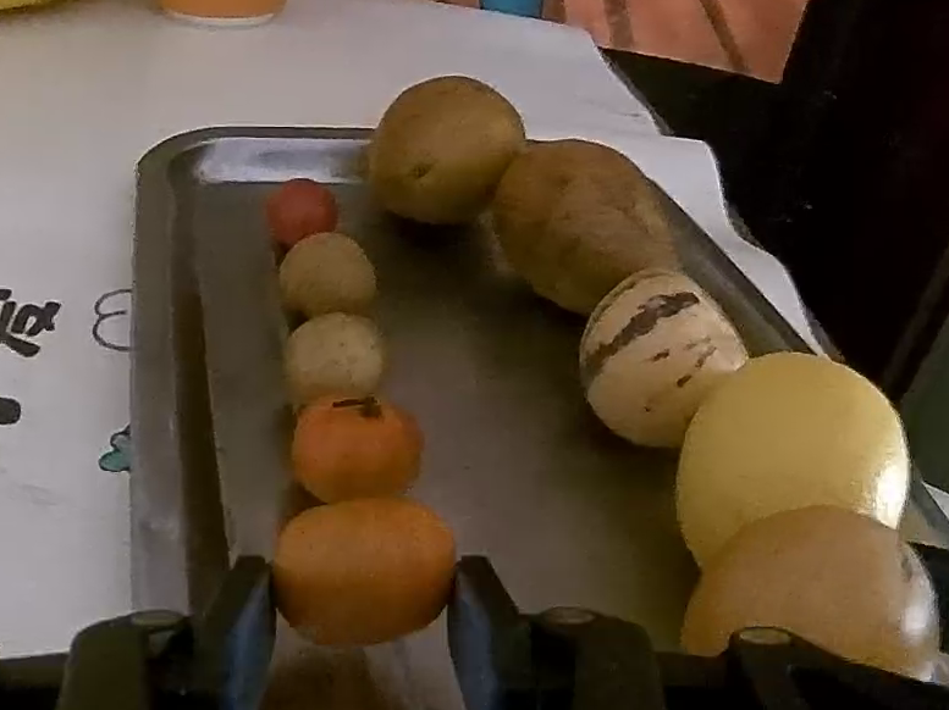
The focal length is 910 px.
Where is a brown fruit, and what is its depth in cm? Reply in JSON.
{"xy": [446, 147], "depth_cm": 29.5}
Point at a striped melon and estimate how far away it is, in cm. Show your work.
Location: (662, 354)
Endpoints: (601, 422), (702, 292)
Size in the image = √((702 − 601)² + (422 − 292)²) = 165 px
Physical size ≈ 4.3 cm
Depth = focal length × physical size ÷ size in the image = 910 × 4.3 ÷ 165 = 23.7 cm
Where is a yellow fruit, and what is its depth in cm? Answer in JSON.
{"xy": [794, 455], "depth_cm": 17.7}
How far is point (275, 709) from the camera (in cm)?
16.7
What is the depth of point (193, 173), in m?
0.33
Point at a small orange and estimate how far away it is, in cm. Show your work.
Location: (357, 449)
Endpoints: (290, 455), (422, 445)
Size in the image = √((422 − 290)² + (455 − 445)²) = 132 px
Physical size ≈ 3.0 cm
Depth = focal length × physical size ÷ size in the image = 910 × 3.0 ÷ 132 = 20.7 cm
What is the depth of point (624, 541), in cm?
21.5
